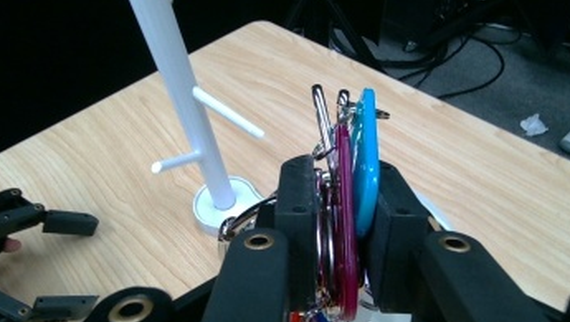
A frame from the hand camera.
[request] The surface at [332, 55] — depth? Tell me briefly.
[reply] About 49.5 cm from the camera.
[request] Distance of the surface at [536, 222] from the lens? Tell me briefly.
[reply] About 29.0 cm.
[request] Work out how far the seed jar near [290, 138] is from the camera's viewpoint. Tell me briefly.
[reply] I don't see the seed jar anywhere in the frame.
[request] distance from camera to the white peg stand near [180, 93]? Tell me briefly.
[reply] Maybe 23.6 cm.
